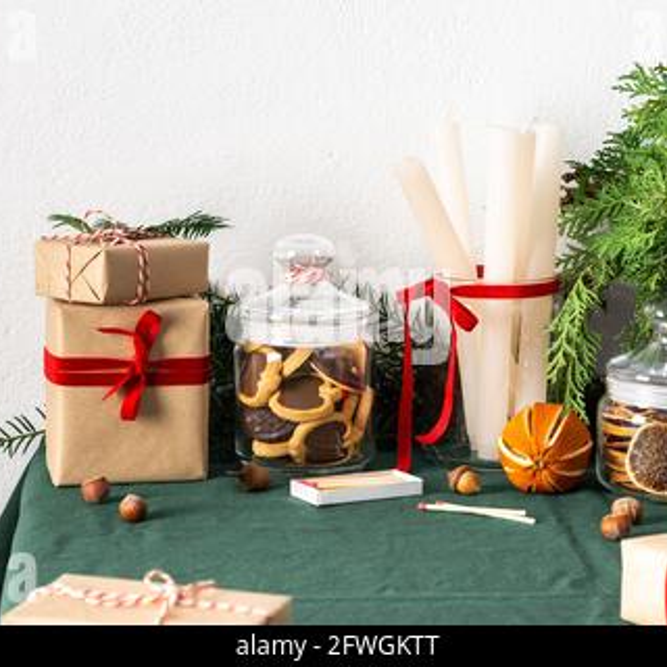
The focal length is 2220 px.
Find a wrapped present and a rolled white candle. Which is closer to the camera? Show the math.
Wrapped present: pixel (146, 603), depth ≈ 123.5 cm
Rolled white candle: pixel (463, 230), depth ≈ 172.9 cm
Depths: 123.5 < 172.9
Answer: wrapped present
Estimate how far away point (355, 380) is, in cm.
165.6
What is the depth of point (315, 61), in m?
1.808
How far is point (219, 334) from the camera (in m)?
1.751
